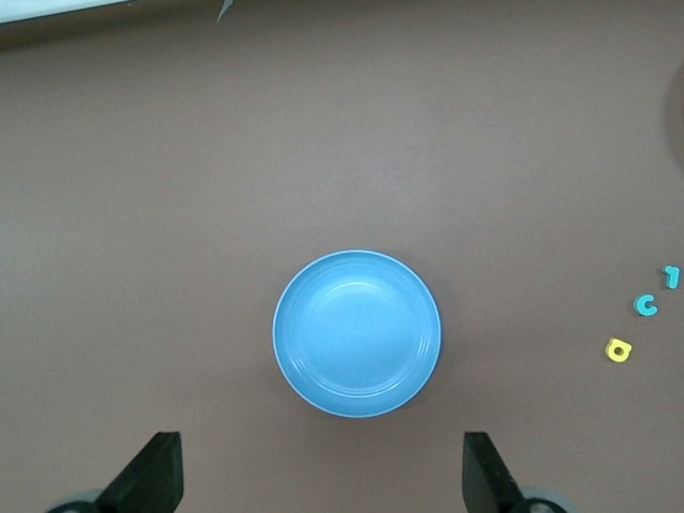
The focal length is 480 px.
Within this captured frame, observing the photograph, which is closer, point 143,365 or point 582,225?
point 582,225

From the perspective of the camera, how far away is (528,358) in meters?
0.56

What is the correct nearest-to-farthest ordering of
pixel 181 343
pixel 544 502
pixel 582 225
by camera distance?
1. pixel 544 502
2. pixel 582 225
3. pixel 181 343

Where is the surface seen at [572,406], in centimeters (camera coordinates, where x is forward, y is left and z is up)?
(56.1, -27.8, -18.1)

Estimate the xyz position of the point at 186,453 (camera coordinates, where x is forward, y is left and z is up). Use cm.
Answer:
(59.6, 19.5, -24.7)

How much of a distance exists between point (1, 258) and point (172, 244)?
0.737ft

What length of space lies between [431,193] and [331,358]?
0.23 m

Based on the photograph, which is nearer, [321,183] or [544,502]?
[544,502]

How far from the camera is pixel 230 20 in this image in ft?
1.94

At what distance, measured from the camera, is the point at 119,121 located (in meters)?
0.60

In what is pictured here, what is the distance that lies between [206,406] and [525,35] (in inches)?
23.51

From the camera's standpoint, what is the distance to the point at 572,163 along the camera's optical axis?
0.56 meters

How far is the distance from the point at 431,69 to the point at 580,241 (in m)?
0.27

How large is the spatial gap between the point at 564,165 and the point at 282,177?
0.34 metres

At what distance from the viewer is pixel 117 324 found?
603mm

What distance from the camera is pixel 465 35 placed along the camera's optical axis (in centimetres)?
56.9

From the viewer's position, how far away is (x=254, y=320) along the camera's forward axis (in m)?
0.59

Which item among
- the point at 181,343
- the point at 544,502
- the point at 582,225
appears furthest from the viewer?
the point at 181,343

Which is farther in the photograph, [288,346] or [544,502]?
[288,346]

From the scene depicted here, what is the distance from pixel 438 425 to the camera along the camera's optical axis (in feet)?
1.88

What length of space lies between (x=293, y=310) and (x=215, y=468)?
0.22 metres

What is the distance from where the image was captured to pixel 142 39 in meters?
0.60

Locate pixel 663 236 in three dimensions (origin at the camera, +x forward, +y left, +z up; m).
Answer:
(0.553, -0.383, 0.023)
